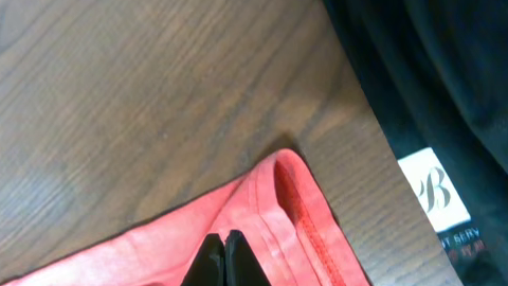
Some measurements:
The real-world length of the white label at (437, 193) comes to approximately 3.8 centimetres.
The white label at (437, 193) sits 16.1 centimetres from the camera.
